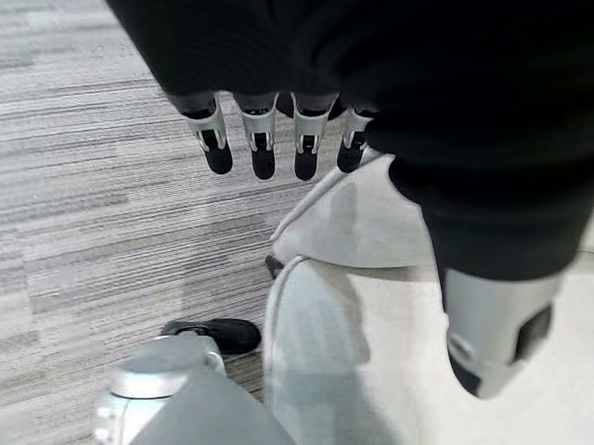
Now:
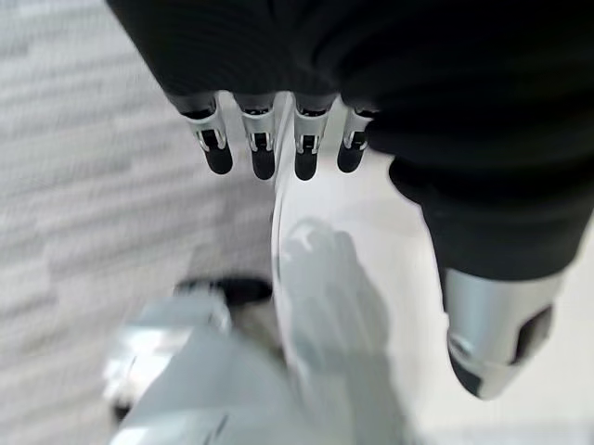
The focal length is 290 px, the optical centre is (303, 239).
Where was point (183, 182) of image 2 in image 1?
[182, 218]
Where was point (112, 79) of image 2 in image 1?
[118, 105]
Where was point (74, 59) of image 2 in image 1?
[80, 81]
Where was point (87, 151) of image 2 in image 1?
[84, 180]
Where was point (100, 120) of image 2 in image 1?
[101, 147]
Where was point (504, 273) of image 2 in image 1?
on the gripper
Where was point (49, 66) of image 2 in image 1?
[52, 86]
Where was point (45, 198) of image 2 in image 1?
[34, 227]
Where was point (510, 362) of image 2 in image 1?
on the gripper
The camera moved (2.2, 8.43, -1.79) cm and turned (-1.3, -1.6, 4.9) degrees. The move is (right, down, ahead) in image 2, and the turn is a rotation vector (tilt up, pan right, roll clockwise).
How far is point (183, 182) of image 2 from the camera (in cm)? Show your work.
Same point in image 1: (182, 218)
Lens distortion: small
With the camera's turn undone = (182, 218) rotated by (1.3, 1.6, -4.9) degrees = (190, 222)
Parallax in y = 222 − 182 = 40 px
Pixels from centre = 222 − 239 = -17 px
Depth = (focal length × move down − pixels from centre × move ahead) ÷ parallax = (290 × 8.43 − (-17) × (-1.79)) ÷ 40 = (2444.7 − 30.43) ÷ 40 = 2414.27 ÷ 40 = 60.4 cm
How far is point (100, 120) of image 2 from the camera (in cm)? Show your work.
Same point in image 1: (101, 147)
Lens distortion: small
With the camera's turn undone = (101, 147) rotated by (1.3, 1.6, -4.9) degrees = (104, 159)
Parallax in y = 159 − 120 = 39 px
Pixels from centre = 159 − 239 = -80 px
Depth = (focal length × move down − pixels from centre × move ahead) ÷ parallax = (290 × 8.43 − (-80) × (-1.79)) ÷ 39 = (2444.7 − 143.2) ÷ 39 = 2301.5 ÷ 39 = 59.0 cm
